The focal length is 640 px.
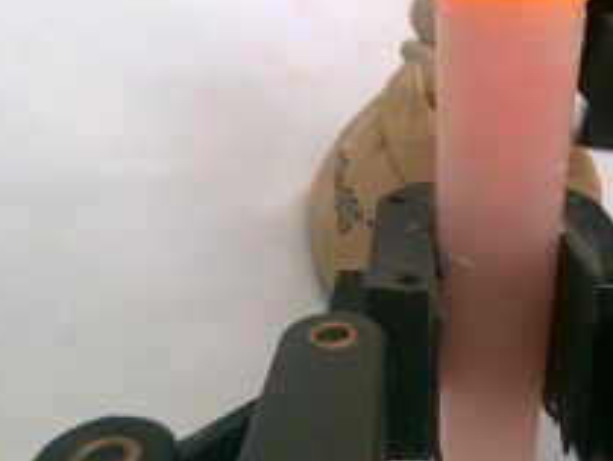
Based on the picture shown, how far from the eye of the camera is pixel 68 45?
25.4 centimetres

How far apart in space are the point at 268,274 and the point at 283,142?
0.071m

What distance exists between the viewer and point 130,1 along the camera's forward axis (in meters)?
0.288

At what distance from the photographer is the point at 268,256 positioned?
22.2 centimetres

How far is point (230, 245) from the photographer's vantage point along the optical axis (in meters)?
0.219

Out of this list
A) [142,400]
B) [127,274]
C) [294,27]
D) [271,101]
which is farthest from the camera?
[294,27]

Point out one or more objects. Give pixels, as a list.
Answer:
- barrel (505, 242)

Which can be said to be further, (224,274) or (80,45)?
(80,45)

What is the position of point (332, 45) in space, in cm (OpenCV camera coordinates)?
(1.5, -9.7, 33.6)

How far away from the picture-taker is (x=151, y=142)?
0.778 feet

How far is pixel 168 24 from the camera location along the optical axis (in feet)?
0.943

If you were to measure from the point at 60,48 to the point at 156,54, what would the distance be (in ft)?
0.119

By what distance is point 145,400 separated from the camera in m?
0.174

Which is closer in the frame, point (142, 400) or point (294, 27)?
point (142, 400)

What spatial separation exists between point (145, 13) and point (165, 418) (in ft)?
0.603

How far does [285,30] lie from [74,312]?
0.195m

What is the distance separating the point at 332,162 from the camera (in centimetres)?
22.1

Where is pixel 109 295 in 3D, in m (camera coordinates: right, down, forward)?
(-0.054, 0.018, 0.191)
